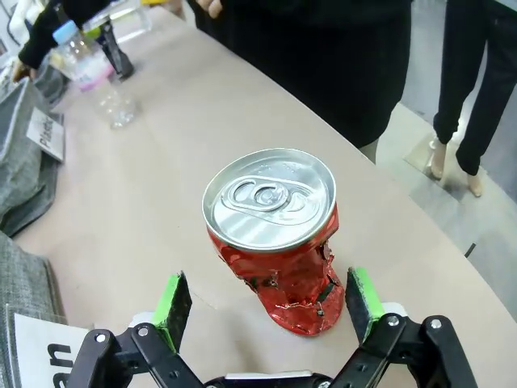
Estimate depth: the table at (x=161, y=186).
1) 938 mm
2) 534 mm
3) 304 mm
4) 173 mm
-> 3
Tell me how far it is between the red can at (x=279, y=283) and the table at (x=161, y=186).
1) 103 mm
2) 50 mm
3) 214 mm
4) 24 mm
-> 3
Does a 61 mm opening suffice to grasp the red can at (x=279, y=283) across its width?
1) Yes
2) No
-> 1
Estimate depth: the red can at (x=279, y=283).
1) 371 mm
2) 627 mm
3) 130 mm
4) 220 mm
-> 3
